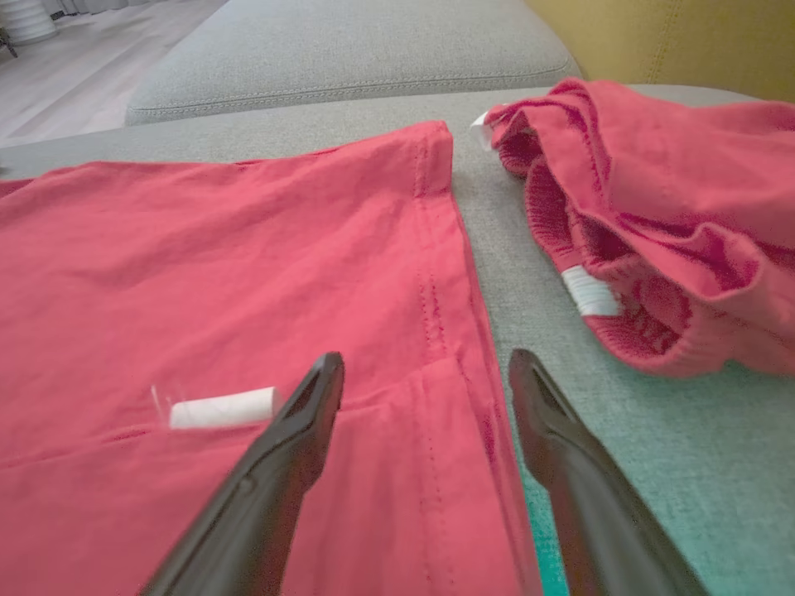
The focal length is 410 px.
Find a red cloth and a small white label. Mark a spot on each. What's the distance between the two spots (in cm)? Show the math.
Red cloth: pixel (100, 280), depth ≈ 15.2 cm
Small white label: pixel (590, 292), depth ≈ 13.3 cm
Difference across the image ≈ 17.6 cm
Depth difference = 15.2 - 13.3 = 1.9 cm
Straight-line distance = sqrt(difference across the image^2 + depth difference^2) = sqrt(17.6^2 + 1.9^2) = 17.7 cm
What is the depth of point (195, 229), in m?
0.164
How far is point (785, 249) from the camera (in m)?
0.107
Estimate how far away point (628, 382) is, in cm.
12.4
